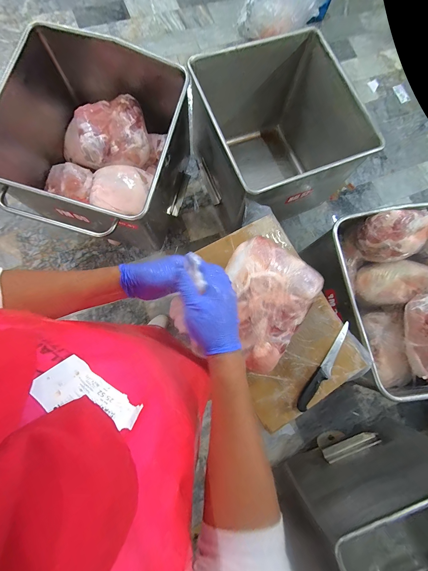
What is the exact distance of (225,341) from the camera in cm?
31.3

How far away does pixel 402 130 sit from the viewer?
65.98 inches

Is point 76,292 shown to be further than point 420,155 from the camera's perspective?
No

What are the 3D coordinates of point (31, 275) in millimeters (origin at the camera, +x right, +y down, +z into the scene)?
(-285, -15, 366)

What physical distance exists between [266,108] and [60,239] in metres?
1.46

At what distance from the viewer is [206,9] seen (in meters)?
1.64

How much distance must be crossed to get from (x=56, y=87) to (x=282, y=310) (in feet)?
4.42

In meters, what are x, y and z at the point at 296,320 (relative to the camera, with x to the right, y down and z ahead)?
(0.198, 0.083, 0.565)

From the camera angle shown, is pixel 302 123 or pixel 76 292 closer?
pixel 76 292

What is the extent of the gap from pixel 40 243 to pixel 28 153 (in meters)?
0.49

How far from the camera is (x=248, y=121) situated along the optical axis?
135.9 cm

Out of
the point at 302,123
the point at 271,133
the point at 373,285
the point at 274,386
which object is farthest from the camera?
the point at 271,133

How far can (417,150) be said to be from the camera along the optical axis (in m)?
1.66

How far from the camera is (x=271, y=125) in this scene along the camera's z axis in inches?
55.99

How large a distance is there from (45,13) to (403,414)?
12.275 ft

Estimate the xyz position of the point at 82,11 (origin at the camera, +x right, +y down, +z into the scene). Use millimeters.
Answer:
(-956, -1990, 1701)

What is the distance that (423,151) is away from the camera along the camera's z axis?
1657mm

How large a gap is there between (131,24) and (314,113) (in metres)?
1.51

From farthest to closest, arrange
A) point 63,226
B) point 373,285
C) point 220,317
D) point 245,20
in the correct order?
point 245,20, point 373,285, point 63,226, point 220,317

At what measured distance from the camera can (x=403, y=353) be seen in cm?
87.9

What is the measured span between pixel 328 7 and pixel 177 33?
3.523 feet

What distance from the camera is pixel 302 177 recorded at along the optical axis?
0.90 m

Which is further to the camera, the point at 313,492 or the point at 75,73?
the point at 75,73
